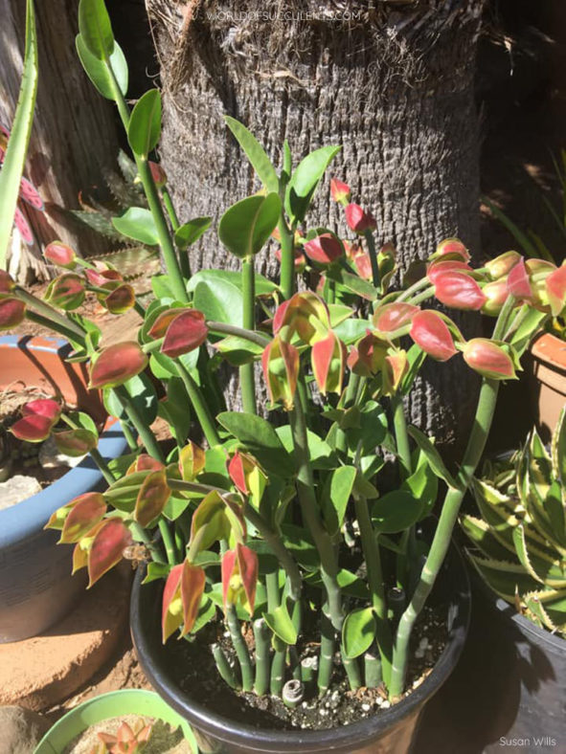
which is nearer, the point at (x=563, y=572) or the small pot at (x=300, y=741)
the small pot at (x=300, y=741)
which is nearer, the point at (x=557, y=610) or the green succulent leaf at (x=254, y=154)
the green succulent leaf at (x=254, y=154)
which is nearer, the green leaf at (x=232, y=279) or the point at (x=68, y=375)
the green leaf at (x=232, y=279)
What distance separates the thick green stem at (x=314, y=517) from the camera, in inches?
about 34.5 inches
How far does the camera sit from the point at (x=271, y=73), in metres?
about 0.991 metres
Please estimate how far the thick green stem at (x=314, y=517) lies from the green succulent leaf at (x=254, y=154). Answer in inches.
about 11.6 inches
